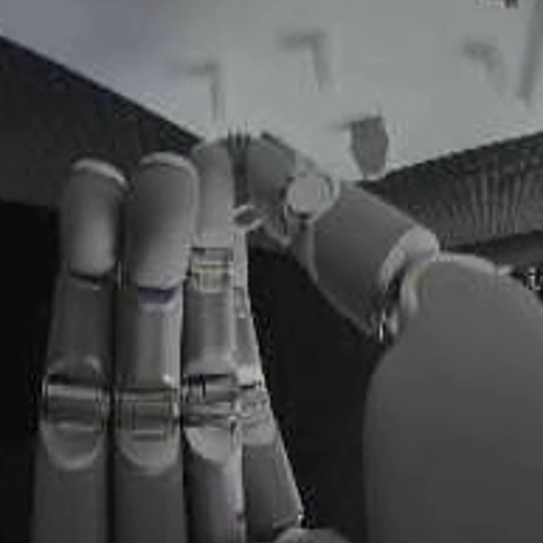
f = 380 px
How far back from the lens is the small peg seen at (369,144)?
Its depth is about 7.4 in.

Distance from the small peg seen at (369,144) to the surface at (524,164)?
7.2 in

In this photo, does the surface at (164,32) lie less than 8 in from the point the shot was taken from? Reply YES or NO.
YES

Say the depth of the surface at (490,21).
4.7 in, roughly.

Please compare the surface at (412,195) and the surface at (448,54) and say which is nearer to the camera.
It's the surface at (448,54).

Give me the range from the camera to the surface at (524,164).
It's about 10.7 in away.

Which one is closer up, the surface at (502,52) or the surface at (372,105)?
Closer: the surface at (502,52)

